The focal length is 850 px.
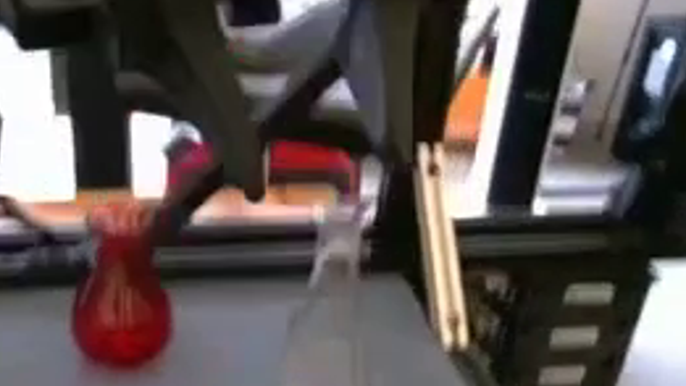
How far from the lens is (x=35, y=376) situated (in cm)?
52.5

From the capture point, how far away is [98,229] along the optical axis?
1.758 ft

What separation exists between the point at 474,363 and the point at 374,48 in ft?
1.136

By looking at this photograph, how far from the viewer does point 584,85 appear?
12.144 ft

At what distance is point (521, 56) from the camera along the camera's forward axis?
6.816 ft

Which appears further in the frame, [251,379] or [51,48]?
[251,379]

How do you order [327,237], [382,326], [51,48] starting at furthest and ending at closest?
[382,326]
[327,237]
[51,48]

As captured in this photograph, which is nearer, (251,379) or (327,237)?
(327,237)

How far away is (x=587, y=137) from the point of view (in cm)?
377.0

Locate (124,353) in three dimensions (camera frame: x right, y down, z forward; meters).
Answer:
(-0.144, 0.105, 0.541)

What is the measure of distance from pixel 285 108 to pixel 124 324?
204mm

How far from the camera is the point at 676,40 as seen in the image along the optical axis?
3331mm

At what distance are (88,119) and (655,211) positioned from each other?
59.7 cm

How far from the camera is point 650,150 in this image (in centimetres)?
74.6

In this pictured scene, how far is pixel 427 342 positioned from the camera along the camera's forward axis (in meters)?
0.617

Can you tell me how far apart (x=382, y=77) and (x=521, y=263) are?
0.468 metres

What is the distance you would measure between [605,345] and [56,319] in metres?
0.489

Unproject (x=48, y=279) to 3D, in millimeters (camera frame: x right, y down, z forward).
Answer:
(-224, 65, 627)

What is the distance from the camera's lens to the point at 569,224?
781 mm

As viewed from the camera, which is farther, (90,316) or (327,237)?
(90,316)

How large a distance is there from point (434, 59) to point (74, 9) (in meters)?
0.125

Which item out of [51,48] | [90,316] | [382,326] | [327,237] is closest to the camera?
[51,48]

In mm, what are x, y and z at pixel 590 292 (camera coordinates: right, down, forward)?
(212, 89, 759)
